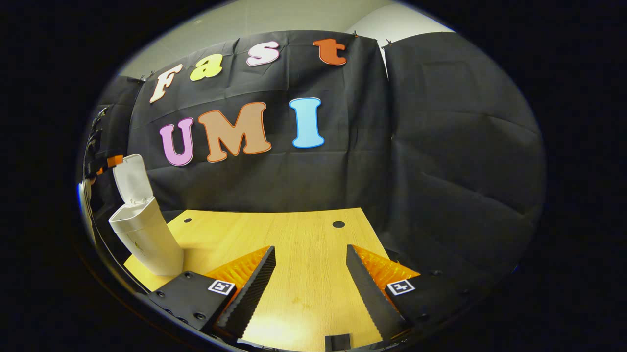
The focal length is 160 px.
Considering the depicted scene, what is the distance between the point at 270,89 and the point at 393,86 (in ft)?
2.48

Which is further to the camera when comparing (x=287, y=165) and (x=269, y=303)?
(x=287, y=165)

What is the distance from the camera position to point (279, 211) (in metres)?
0.93

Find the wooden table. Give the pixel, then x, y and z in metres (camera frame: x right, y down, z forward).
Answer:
(294, 244), at (-0.053, 0.238, 0.606)

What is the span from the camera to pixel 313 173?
866mm

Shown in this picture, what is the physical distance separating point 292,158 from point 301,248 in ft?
1.67

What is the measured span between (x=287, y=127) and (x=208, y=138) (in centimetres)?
44.3

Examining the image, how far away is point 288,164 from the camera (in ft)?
2.74

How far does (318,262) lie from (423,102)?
3.244 ft

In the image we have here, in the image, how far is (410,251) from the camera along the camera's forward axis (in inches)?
31.80

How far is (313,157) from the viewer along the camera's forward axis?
0.83 m

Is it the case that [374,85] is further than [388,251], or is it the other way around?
[388,251]

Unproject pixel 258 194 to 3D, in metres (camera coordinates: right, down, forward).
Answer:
(-0.274, 0.017, 0.879)

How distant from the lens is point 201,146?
737mm

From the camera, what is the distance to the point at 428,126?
0.58 metres

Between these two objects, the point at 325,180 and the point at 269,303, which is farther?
the point at 325,180

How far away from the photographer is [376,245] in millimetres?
562

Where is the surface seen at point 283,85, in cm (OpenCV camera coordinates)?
(-12.9, -63.6, 67.7)
